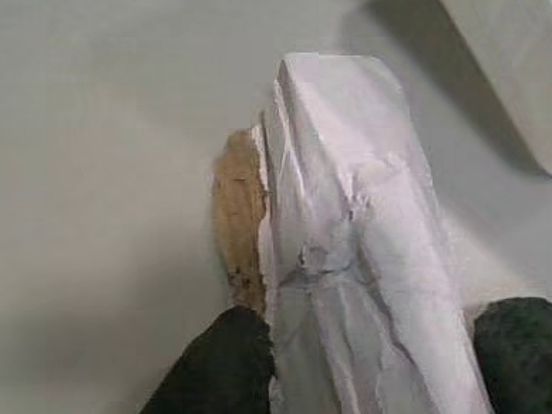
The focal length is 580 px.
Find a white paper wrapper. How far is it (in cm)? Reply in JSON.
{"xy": [380, 404], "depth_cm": 7.6}
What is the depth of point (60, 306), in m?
0.12
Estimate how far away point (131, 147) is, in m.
0.13
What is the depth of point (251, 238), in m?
0.11
